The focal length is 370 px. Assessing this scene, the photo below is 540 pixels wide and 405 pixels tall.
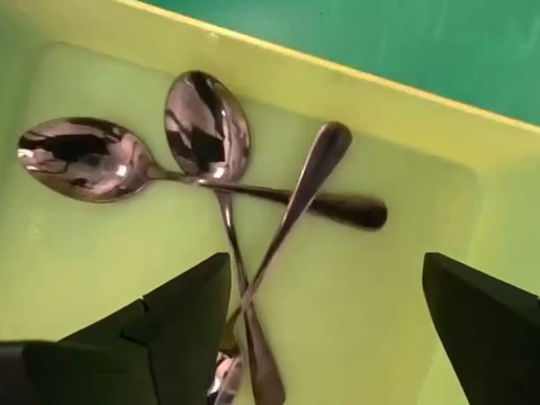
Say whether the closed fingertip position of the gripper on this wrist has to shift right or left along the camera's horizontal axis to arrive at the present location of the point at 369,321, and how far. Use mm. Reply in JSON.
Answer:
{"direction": "right", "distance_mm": 29}

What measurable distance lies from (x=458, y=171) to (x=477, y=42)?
6.3cm

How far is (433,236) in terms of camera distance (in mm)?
169

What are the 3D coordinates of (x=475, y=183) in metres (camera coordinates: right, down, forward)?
(0.099, -0.009, 0.168)

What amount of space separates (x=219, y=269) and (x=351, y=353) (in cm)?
10.4

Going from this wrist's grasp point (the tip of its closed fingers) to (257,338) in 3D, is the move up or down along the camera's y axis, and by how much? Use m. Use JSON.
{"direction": "down", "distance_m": 0.043}

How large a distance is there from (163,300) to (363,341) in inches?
4.80

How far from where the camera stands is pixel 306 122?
0.553 feet

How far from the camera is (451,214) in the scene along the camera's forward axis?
0.169m

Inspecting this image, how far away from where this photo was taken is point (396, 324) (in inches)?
6.60

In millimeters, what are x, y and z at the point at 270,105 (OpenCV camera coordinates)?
(1, -44, 167)

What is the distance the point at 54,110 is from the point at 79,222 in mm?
51

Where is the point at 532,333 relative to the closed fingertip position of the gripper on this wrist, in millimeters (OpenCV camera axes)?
(29, 3, -48)

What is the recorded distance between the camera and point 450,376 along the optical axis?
0.163 metres

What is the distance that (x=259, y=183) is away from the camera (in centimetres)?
17.0

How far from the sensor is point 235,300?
170 mm

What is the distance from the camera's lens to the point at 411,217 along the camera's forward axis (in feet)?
0.554

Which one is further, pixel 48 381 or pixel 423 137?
pixel 423 137

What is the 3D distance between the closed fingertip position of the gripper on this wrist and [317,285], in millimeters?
62

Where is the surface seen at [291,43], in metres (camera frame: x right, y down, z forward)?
(0.010, -0.073, 0.168)

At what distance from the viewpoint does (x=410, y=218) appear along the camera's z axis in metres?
0.169

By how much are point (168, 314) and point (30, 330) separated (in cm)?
14.2

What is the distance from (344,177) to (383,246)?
3.7 centimetres

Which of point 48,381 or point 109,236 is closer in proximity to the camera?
point 48,381
